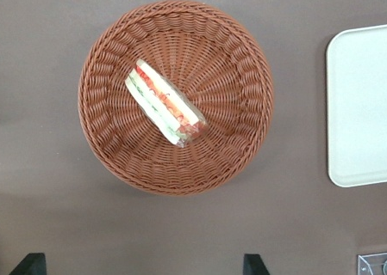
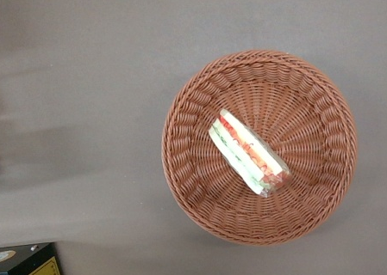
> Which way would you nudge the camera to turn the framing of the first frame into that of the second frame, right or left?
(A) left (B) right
A
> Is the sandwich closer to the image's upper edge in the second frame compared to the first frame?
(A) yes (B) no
B
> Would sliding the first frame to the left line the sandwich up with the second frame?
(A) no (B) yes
A
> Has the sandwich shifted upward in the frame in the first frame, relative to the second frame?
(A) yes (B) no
A
